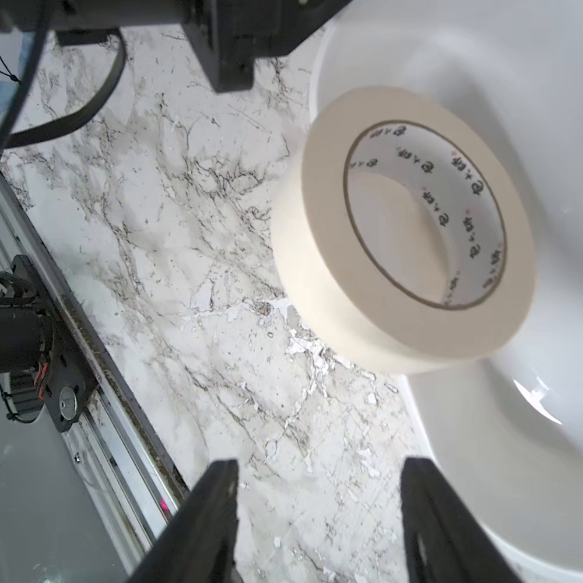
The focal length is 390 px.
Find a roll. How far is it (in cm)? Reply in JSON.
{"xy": [397, 169], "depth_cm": 16.7}
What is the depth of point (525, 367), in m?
0.200
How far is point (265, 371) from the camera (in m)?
0.285
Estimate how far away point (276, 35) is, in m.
0.129
